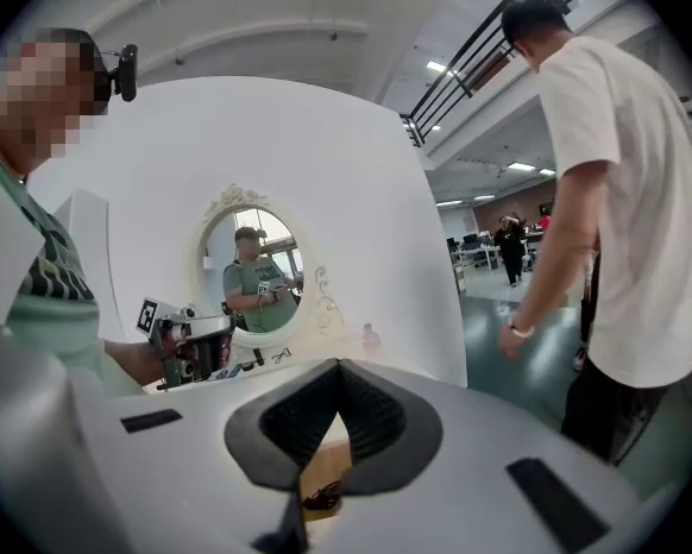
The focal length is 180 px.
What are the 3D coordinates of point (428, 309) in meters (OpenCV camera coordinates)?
(0.455, 0.180, 0.940)

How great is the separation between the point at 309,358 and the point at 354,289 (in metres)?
0.360

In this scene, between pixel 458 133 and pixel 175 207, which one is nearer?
pixel 175 207

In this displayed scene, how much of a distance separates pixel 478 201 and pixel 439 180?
10.310ft

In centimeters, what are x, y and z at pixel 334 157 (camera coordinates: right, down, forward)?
(-5.2, -60.7, 80.9)

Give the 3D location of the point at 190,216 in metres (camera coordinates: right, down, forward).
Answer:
(-0.699, -0.272, 0.627)

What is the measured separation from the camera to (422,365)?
92.0cm

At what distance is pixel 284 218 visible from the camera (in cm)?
73.8

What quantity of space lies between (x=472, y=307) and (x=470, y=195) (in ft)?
14.443

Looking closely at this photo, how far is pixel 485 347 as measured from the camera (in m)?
1.630

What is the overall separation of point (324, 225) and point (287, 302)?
0.382 m

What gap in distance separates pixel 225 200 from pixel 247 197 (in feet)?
0.349

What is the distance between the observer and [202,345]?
0.752 ft

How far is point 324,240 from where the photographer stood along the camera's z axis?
784 millimetres

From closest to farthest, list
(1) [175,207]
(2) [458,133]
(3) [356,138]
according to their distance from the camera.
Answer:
(1) [175,207] < (3) [356,138] < (2) [458,133]

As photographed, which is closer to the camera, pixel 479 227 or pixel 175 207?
pixel 175 207

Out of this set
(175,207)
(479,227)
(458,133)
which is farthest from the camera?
(479,227)

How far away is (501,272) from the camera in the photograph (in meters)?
4.324

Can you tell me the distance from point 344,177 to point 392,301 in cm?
65.8

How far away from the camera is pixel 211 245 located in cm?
67.3

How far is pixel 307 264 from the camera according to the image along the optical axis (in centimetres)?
76.1

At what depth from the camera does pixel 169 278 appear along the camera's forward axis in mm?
603

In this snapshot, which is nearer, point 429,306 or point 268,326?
point 268,326
